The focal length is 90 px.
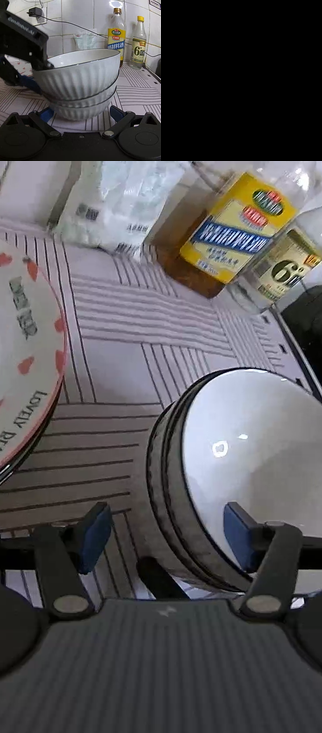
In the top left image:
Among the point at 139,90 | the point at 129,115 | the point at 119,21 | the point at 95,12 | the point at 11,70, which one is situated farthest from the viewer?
the point at 95,12

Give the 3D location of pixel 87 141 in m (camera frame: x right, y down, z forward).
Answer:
(0.004, 0.038, 0.048)

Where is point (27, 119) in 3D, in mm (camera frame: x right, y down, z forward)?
(-53, 38, 74)

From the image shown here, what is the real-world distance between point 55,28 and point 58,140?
18.54 inches

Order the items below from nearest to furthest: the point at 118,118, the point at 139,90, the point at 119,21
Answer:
the point at 118,118
the point at 139,90
the point at 119,21

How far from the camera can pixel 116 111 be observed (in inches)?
4.15

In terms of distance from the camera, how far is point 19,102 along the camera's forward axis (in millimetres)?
184

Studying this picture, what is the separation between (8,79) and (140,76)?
400mm

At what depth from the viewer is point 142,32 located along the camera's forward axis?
0.285m

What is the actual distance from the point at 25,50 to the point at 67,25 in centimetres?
38.5

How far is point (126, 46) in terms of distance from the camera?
39.4cm

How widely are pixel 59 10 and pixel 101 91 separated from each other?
452mm

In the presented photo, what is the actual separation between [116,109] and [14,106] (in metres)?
0.215

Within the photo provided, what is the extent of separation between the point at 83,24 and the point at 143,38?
0.277m

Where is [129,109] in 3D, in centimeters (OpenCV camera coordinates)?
(10.3, 6.0, 16.6)

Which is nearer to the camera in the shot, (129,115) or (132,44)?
(129,115)

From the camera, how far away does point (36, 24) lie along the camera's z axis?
381mm

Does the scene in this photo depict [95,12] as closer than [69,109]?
No

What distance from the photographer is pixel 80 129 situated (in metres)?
0.135

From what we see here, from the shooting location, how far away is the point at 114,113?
0.111m

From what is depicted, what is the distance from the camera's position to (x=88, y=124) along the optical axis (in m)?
0.144

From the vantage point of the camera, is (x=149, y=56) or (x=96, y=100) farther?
(x=149, y=56)

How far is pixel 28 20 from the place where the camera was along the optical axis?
366 millimetres
